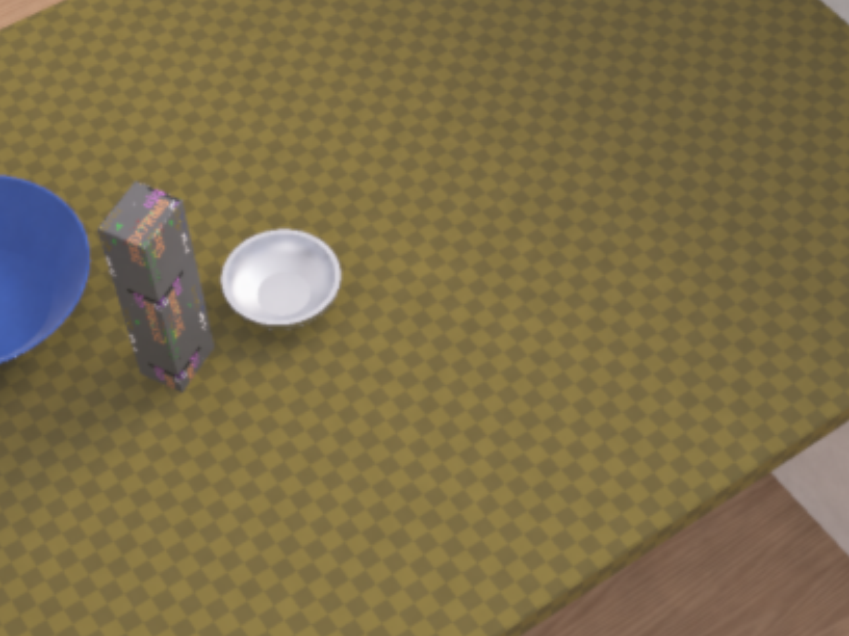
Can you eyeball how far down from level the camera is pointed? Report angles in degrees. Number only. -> 54
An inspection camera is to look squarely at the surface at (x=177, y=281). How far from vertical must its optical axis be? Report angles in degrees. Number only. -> 90
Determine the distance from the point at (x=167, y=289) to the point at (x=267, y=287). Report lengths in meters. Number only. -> 0.15
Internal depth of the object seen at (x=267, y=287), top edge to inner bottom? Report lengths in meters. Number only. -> 0.02
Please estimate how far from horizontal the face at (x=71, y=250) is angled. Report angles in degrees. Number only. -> 52
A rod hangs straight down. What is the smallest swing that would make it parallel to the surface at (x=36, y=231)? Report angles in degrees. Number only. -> 40
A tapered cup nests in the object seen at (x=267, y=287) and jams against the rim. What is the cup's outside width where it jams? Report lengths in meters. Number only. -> 0.08
